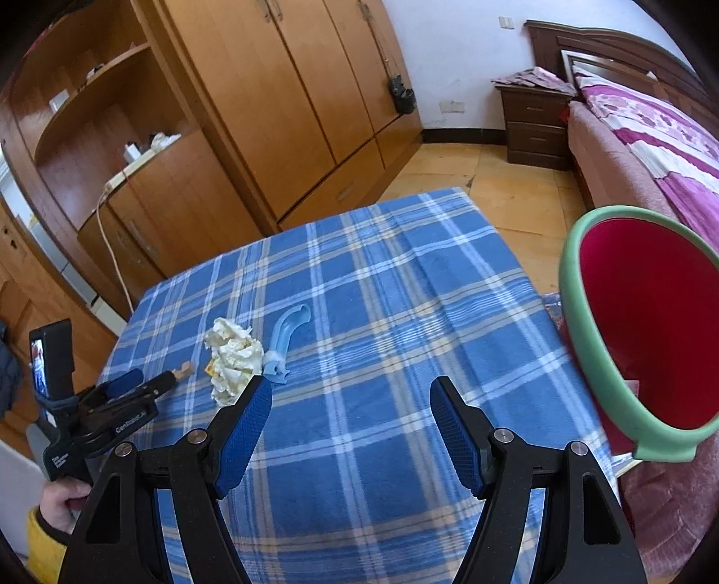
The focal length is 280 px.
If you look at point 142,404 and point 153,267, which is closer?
point 142,404

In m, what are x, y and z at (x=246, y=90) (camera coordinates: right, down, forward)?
(-0.321, -0.657, 0.601)

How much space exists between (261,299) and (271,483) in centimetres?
19.2

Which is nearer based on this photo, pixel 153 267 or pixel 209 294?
pixel 209 294

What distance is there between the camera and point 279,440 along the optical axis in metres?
0.183

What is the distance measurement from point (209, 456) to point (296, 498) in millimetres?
119

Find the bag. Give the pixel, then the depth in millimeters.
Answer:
[233,354], 187 millimeters

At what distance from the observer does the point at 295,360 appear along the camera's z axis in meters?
0.227

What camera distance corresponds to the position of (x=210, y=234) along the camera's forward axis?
0.744 m

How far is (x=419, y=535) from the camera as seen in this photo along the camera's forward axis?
0.117 meters

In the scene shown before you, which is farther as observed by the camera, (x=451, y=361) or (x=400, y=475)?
(x=451, y=361)

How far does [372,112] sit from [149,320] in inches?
53.94

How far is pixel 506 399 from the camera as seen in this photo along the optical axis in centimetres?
15.3

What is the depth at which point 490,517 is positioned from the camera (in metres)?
0.044

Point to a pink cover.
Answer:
(651, 134)

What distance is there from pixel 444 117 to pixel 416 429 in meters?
2.160

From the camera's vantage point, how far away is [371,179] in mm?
1304

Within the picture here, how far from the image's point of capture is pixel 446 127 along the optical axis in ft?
5.483

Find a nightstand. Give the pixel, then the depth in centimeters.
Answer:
(534, 121), 105.8 centimeters

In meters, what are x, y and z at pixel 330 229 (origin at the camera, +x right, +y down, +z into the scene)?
(-0.028, -0.098, 0.339)
